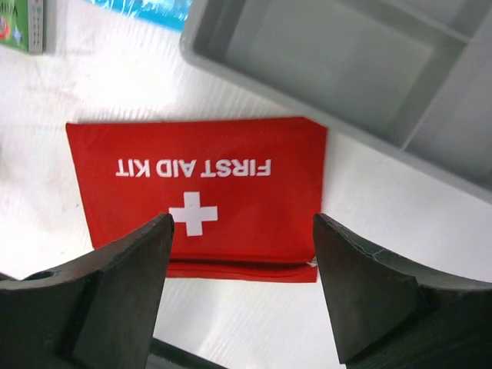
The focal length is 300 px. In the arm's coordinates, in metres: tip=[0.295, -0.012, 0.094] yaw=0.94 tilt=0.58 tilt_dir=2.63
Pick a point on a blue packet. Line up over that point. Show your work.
Blue packet: at (167, 13)
Spot straight below the gripper: (250, 177)
Gap right in the picture ≈ -0.055 m
Gap up in the picture ≈ 0.110 m
Picture right, in the arm's axes = (cos(yaw), sin(yaw)) = (cos(0.94), sin(0.94)) = (0.590, 0.808)
Picture up, in the arm's axes = (-sin(yaw), cos(yaw)) = (-0.808, 0.590)
Move = gap right × picture right + gap up × picture up = -0.055 × (0.590, 0.808) + 0.110 × (-0.808, 0.590) = (-0.121, 0.020) m
Goal = tip + move = (0.295, -0.012) + (-0.121, 0.020) = (0.174, 0.008) m
Distance to move = √((-0.121)² + 0.020²) = 0.123 m
Lined up already (within 0.02 m)? 0.123 ≥ 0.02, so no
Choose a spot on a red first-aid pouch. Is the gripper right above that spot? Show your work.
Red first-aid pouch: at (238, 184)
Spot straight below the gripper: (250, 177)
Gap right in the picture ≈ -0.009 m
Gap up in the picture ≈ -0.005 m
Picture right, in the arm's axes = (cos(yaw), sin(yaw)) = (cos(0.94), sin(0.94)) = (0.590, 0.808)
Picture up, in the arm's axes = (-sin(yaw), cos(yaw)) = (-0.808, 0.590)
Move = gap right × picture right + gap up × picture up = -0.009 × (0.590, 0.808) + (-0.005) × (-0.808, 0.590) = (-0.001, -0.010) m
Goal = tip + move = (0.295, -0.012) + (-0.001, -0.010) = (0.294, -0.022) m
Distance to move = √((-0.001)² + (-0.010)²) = 0.010 m
Lined up (within 0.02 m)? 0.010 < 0.02, so yes
